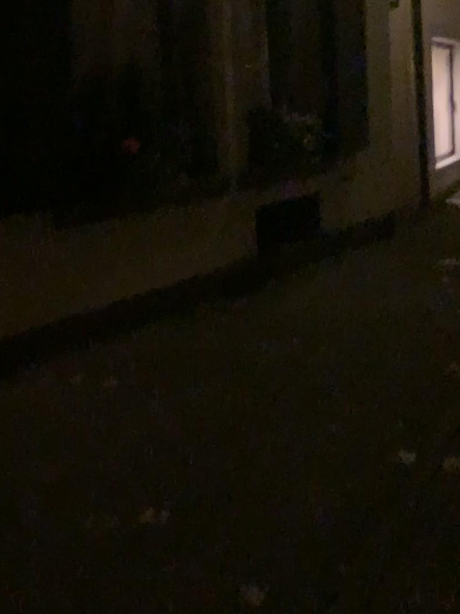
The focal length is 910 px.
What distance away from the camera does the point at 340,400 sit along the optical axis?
4350 millimetres

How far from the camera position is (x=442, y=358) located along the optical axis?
16.0 feet

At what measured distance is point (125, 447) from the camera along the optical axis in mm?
3882

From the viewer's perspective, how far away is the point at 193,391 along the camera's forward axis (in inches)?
176

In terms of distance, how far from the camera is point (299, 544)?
3.11 m

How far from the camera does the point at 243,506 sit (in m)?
3.37

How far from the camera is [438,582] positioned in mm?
2863

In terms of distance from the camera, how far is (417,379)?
180 inches

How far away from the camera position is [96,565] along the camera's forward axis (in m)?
2.98
